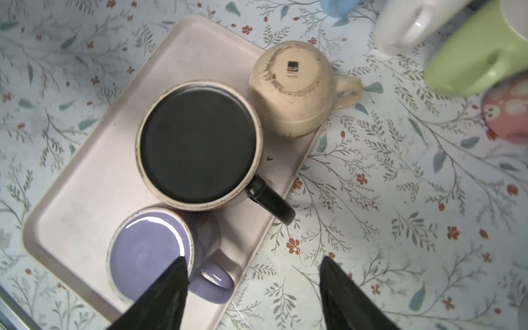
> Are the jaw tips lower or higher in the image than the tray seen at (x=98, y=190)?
In the image, the jaw tips appear lower than the tray seen at (x=98, y=190).
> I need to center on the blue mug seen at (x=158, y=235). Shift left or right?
Left.
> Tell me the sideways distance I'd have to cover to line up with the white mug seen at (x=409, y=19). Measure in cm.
About 18.4 cm right, I think.
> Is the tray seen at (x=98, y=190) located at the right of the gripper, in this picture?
No.
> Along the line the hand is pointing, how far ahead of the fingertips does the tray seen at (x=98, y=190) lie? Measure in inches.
Approx. 5.5 in.
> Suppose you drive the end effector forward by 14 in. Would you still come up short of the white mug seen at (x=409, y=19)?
No.
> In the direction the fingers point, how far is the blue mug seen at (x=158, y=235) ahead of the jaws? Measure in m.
Approximately 0.049 m.
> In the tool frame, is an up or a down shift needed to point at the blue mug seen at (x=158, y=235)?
Move the gripper down.
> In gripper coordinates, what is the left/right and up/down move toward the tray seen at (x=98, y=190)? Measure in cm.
Move 21.3 cm left and 5.5 cm down.
